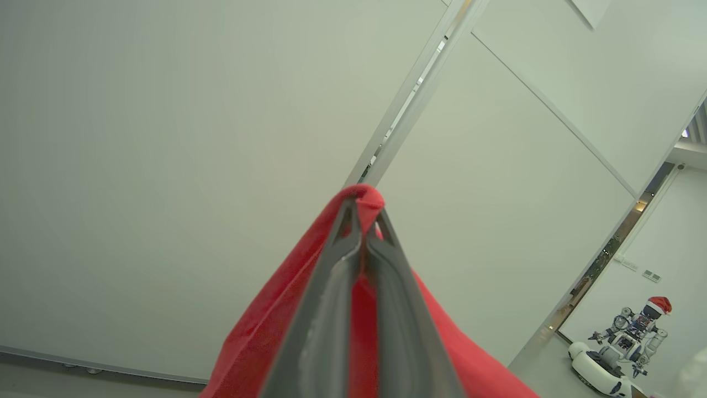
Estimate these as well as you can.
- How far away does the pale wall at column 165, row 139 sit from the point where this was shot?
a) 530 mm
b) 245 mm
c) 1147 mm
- a) 530 mm
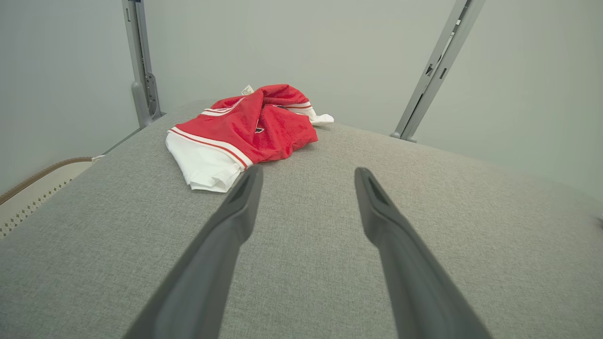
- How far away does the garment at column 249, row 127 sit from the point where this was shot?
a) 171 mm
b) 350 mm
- b) 350 mm
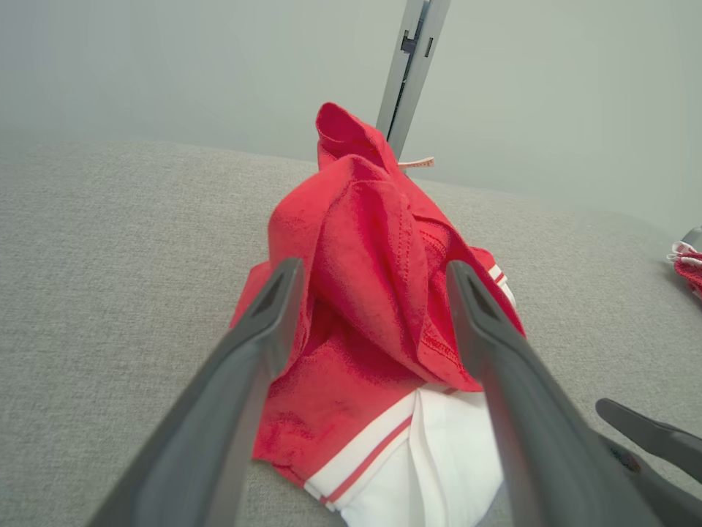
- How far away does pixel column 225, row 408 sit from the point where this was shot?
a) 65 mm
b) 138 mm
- a) 65 mm
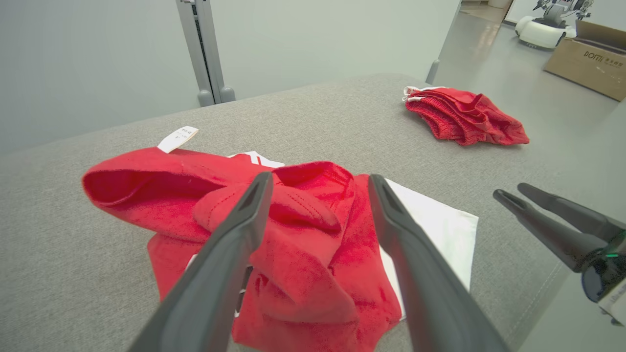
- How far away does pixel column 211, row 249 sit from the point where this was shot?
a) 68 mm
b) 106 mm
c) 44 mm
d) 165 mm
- a) 68 mm
